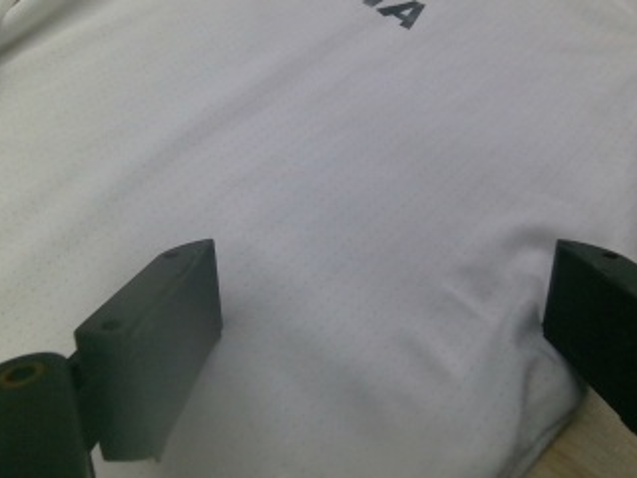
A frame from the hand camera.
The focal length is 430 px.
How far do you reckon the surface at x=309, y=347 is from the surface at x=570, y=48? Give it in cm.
13.9
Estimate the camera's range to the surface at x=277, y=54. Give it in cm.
14.8
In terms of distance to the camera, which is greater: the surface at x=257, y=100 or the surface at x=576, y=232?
surface at x=257, y=100
